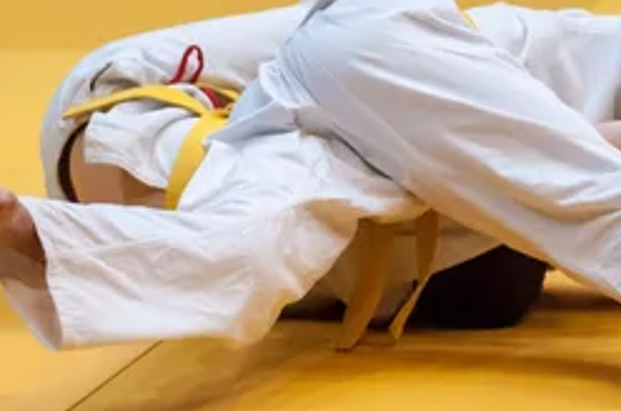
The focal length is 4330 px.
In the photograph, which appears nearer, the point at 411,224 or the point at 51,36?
the point at 411,224

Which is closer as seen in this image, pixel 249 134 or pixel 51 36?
pixel 249 134

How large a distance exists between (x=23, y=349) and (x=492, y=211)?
999 millimetres

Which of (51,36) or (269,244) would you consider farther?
(51,36)

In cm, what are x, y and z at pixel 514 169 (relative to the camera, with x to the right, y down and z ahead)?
(34, -6, 718)

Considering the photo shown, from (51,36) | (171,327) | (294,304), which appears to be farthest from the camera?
(51,36)

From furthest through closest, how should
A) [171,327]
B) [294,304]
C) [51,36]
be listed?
1. [51,36]
2. [294,304]
3. [171,327]

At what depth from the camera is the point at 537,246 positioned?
23.7 ft

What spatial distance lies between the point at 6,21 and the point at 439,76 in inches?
234

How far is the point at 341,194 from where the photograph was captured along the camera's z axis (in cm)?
727

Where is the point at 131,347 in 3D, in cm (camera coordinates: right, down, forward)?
(-32, 25, 776)

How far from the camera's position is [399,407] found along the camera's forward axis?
7.06 meters

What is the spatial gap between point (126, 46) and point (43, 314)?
5.51ft

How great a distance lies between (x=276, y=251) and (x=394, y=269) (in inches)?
28.7

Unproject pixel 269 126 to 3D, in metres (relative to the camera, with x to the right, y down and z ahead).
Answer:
(-0.07, -0.14, 7.55)

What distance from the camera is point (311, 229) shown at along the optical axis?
23.7 feet

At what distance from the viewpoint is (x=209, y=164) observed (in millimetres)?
7419

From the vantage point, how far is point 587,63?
323 inches

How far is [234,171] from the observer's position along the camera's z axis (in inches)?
288

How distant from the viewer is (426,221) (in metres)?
7.56

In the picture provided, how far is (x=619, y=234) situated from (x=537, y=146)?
220mm

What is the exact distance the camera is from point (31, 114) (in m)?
11.0

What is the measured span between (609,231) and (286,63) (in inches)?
34.0
